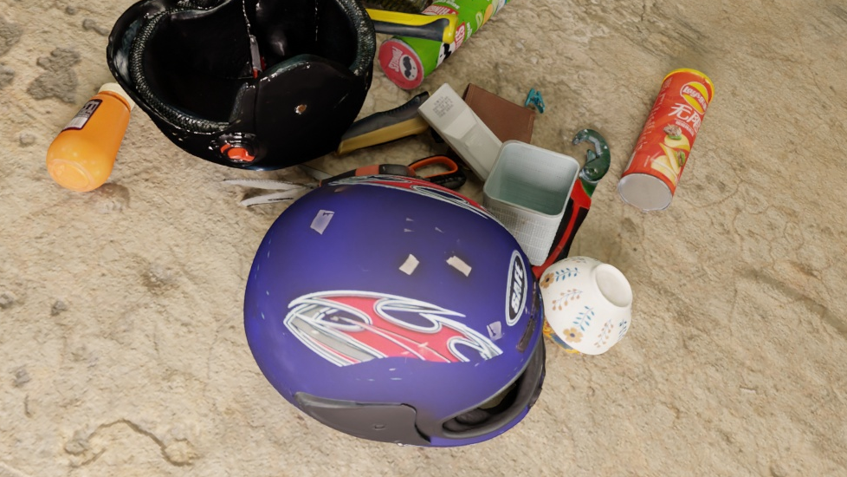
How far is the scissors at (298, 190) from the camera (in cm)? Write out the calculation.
Edges: (242, 186), (407, 167)
True size across the line of sight ≈ 17.7 cm
Apparent size = √((407 - 242)² + (186 - 167)²) = 166 px
Focal length ≈ 790 px
Depth = focal length · true size / apparent size = 790 · 17.7 / 166 = 84.2 cm
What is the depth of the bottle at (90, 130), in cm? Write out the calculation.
Edges: (131, 100), (58, 184)
True size across the line of sight ≈ 12.2 cm
Apparent size = √((131 - 58)² + (184 - 100)²) = 111 px
Depth = focal length · true size / apparent size = 790 · 12.2 / 111 = 86.8 cm
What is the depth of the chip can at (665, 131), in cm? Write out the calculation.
Edges: (698, 71), (637, 208)
True size across the line of sight ≈ 19.9 cm
Apparent size = √((698 - 637)² + (208 - 71)²) = 150 px
Depth = focal length · true size / apparent size = 790 · 19.9 / 150 = 104.8 cm
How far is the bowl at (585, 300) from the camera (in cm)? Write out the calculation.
Edges: (585, 256), (586, 354)
True size across the line of sight ≈ 11.0 cm
Apparent size = √((586 - 585)² + (354 - 256)²) = 98 px
Depth = focal length · true size / apparent size = 790 · 11.0 / 98 = 88.7 cm
